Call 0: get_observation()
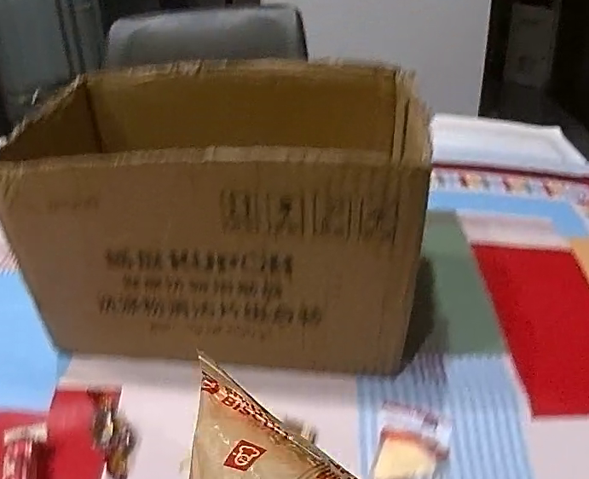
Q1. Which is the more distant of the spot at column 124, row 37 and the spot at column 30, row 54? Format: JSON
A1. {"estimate": "spot at column 30, row 54"}

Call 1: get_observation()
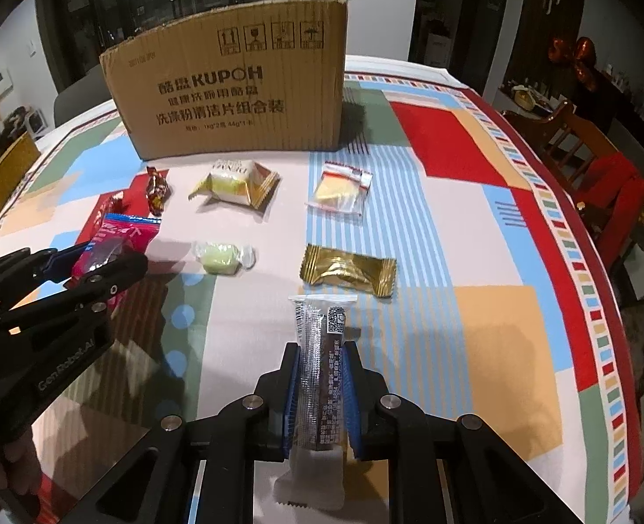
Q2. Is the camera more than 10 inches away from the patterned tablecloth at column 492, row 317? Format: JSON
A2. {"estimate": false}

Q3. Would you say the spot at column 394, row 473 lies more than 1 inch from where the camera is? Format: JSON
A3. {"estimate": true}

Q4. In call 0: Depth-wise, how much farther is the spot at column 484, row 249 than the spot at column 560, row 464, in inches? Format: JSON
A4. {"estimate_in": 6.9}

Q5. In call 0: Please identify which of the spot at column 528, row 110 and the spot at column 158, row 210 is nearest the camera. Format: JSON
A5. {"estimate": "spot at column 158, row 210"}

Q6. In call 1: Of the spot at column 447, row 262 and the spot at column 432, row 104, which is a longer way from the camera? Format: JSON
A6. {"estimate": "spot at column 432, row 104"}

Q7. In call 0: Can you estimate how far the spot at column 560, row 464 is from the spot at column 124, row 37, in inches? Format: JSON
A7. {"estimate_in": 37.6}

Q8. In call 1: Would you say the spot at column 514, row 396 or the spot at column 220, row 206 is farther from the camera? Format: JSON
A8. {"estimate": "spot at column 220, row 206"}

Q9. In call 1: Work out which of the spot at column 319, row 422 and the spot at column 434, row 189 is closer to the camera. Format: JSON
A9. {"estimate": "spot at column 319, row 422"}

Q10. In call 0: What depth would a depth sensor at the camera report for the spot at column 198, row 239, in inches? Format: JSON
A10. {"estimate_in": 10.3}

